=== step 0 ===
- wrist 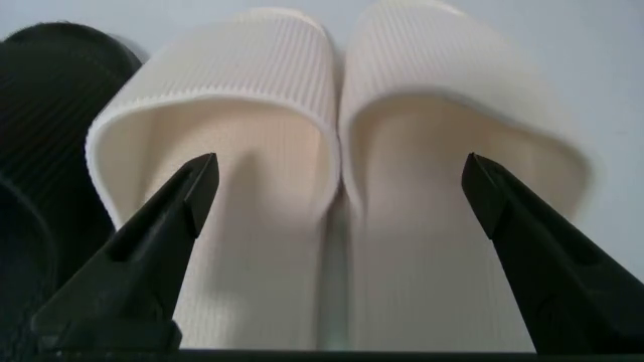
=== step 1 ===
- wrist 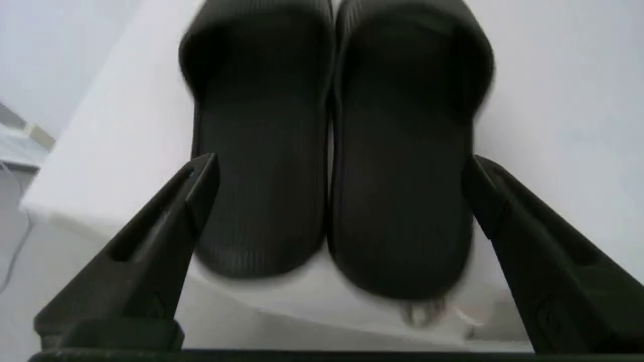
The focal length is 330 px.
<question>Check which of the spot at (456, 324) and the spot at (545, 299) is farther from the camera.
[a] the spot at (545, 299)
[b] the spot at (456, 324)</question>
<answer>b</answer>
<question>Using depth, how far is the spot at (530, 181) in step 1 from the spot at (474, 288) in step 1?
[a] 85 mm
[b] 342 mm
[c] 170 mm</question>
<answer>a</answer>
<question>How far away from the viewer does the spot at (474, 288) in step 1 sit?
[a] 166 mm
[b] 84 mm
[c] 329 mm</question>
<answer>a</answer>
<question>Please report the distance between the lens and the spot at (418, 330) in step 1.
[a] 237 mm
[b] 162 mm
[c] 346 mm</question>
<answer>b</answer>
